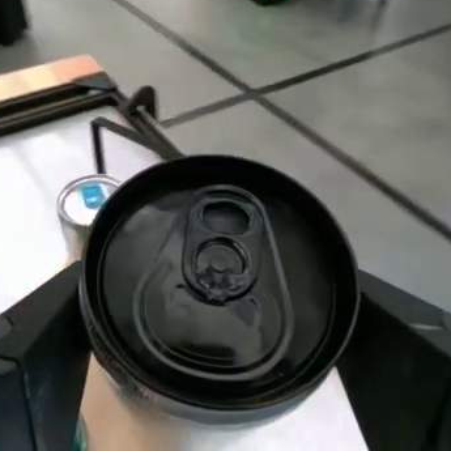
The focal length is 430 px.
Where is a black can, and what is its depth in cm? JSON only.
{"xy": [220, 292], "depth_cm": 8.6}
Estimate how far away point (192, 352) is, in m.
0.08
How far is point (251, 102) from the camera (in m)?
2.40
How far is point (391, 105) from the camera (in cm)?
239.6
